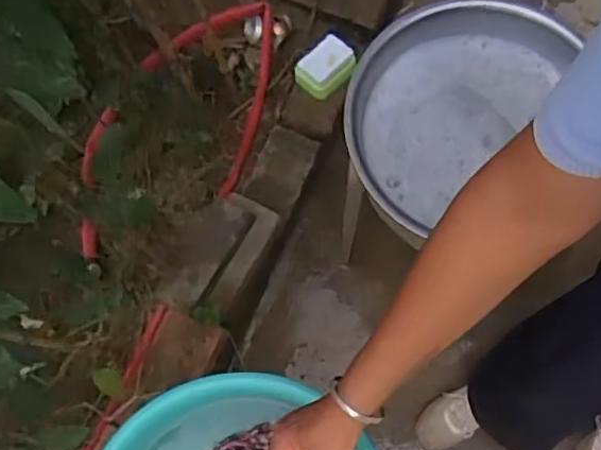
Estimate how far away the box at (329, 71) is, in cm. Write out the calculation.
Opposite edges: (301, 90), (350, 45)
Physical size ~ 13.5 cm
Size in pixels = sqrt((350 - 301)**2 + (90 - 45)**2) = 67 px
Focal length ~ 640 px
Distance = focal length * physical size / size in pixels = 640 * 13.5 / 67 = 129.0 cm
